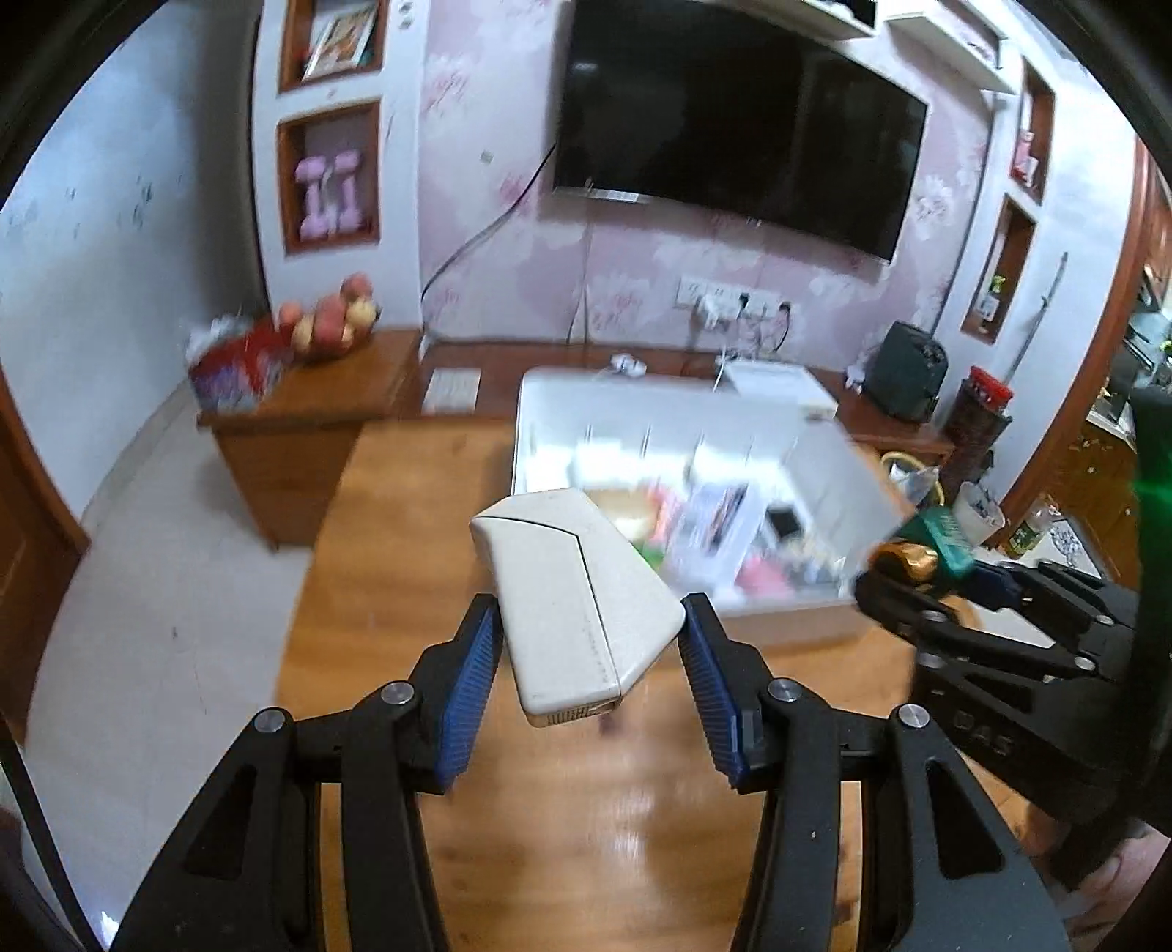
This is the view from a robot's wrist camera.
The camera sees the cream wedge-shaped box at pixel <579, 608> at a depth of 10.2 cm.
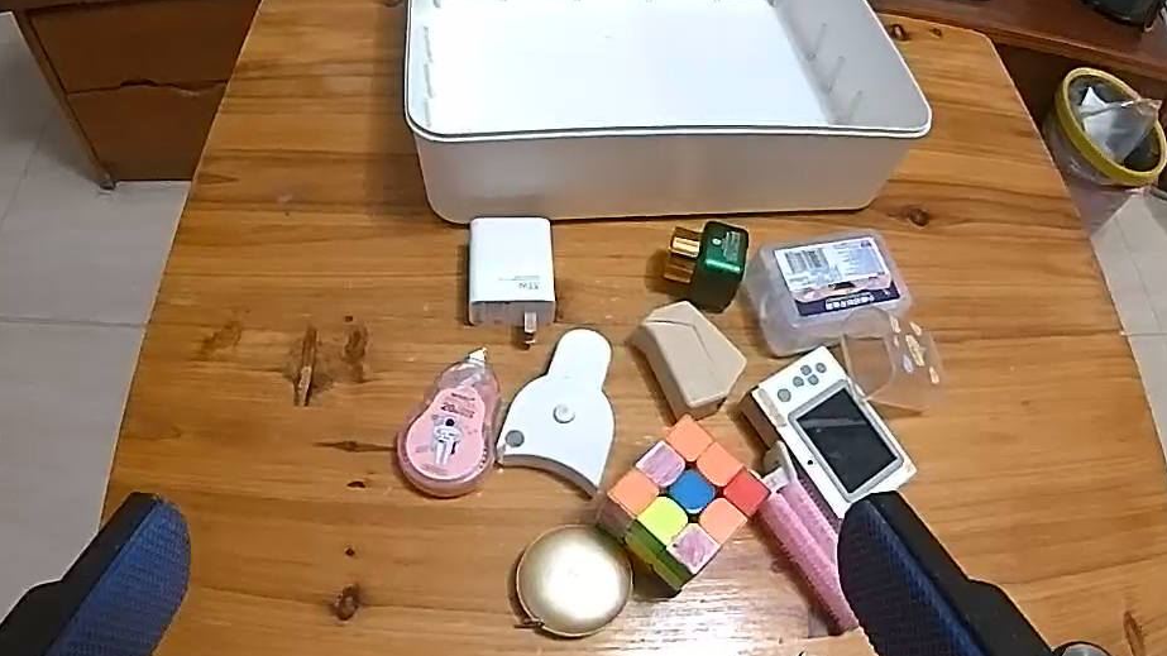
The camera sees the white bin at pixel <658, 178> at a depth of 42.8 cm.
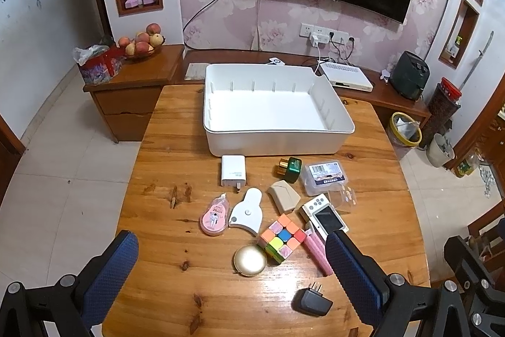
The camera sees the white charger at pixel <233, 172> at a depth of 41.1 cm.
